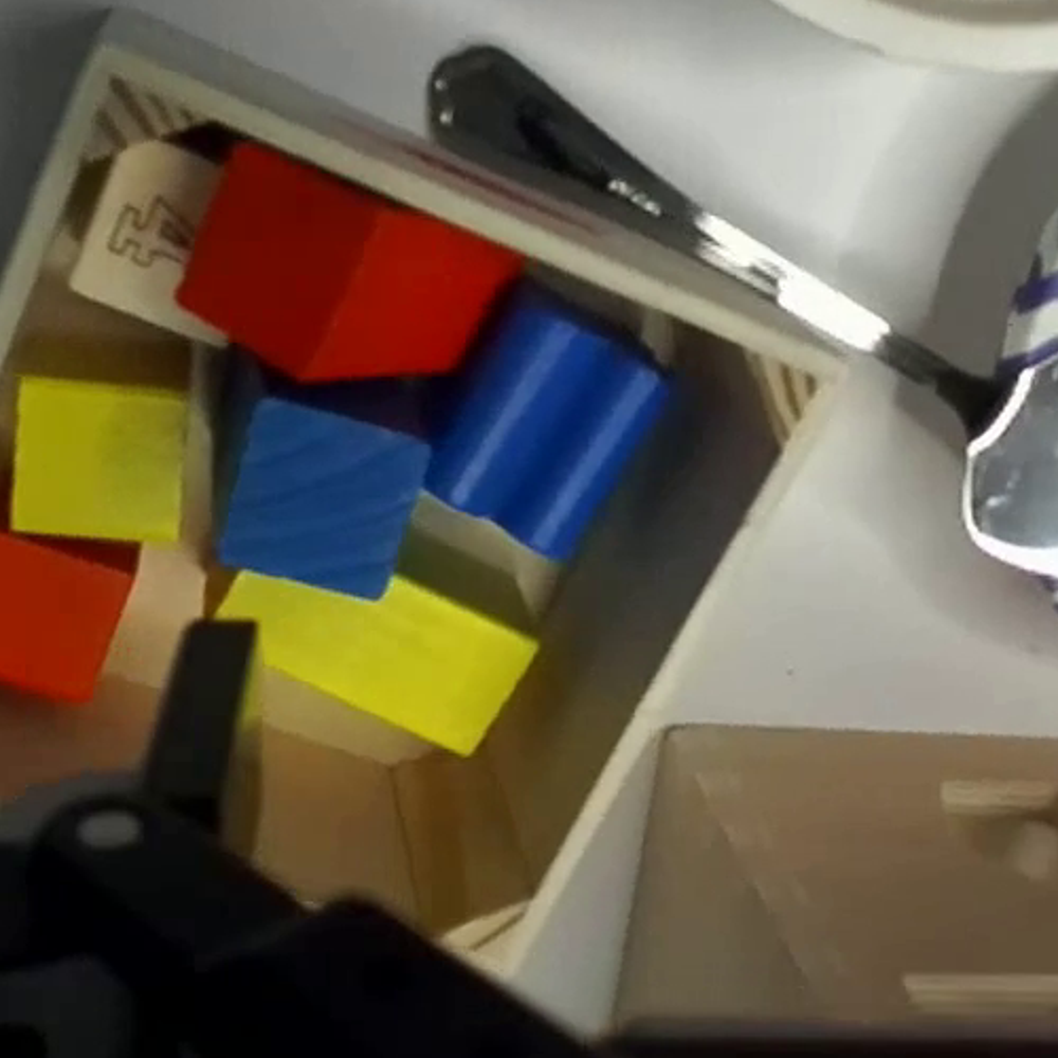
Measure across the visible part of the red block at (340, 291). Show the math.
Real span ≈ 3.0 cm
Opposite edges: (304, 380), (379, 198)
Span in pixels = √((379 − 304)² + (380 − 198)²) = 197 px
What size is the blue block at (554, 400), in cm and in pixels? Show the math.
Real span ≈ 4.1 cm
Opposite edges: (484, 518), (602, 322)
Span in pixels = √((602 − 484)² + (518 − 322)²) = 229 px
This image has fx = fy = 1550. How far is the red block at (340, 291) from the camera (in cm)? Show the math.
Depth = focal length × real span / span in pixels = 1550 × 3.0 / 197 = 23.6 cm
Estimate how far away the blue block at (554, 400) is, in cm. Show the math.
Depth = focal length × real span / span in pixels = 1550 × 4.1 / 229 = 27.8 cm
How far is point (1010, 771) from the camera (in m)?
0.34
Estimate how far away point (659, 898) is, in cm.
34.6
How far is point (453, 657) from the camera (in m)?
0.30
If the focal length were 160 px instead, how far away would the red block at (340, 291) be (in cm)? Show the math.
Depth = focal length × real span / span in pixels = 160 × 3.0 / 197 = 2.4 cm
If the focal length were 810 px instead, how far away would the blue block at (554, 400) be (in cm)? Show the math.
Depth = focal length × real span / span in pixels = 810 × 4.1 / 229 = 14.5 cm
